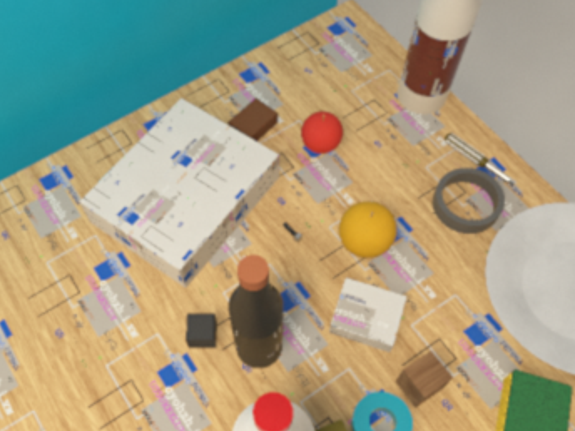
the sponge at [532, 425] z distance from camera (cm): 70.1
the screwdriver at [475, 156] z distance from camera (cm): 91.4
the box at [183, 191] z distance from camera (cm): 82.7
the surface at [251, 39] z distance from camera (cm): 108.9
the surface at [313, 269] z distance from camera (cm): 83.6
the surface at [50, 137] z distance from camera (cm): 96.8
